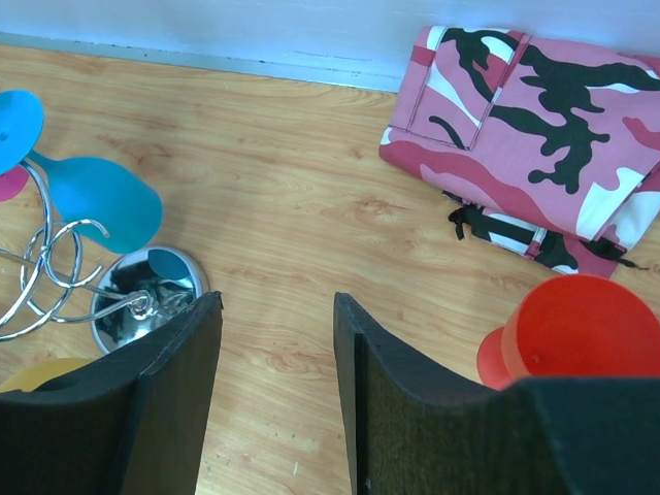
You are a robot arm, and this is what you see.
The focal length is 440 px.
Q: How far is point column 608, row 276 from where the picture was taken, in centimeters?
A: About 42.5 cm.
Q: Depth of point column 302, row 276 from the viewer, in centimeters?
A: Estimated at 48.9 cm.
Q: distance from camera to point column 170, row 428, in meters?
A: Depth: 0.085 m.
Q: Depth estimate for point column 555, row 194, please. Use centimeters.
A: Roughly 40.4 cm.
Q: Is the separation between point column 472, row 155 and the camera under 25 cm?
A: no
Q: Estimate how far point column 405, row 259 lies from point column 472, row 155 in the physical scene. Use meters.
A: About 0.123 m apart.
